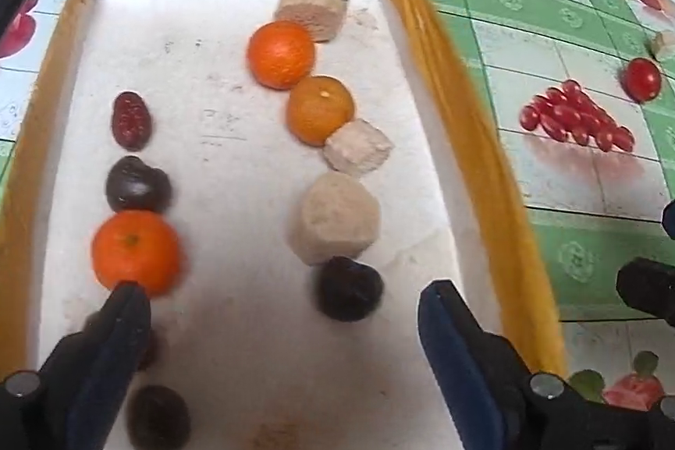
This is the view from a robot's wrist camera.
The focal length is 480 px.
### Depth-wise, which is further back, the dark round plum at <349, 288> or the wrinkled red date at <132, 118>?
The wrinkled red date, it's more distant.

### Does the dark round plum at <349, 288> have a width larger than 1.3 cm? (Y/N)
Y

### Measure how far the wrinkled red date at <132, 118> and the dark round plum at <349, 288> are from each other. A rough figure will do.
roughly 5 in

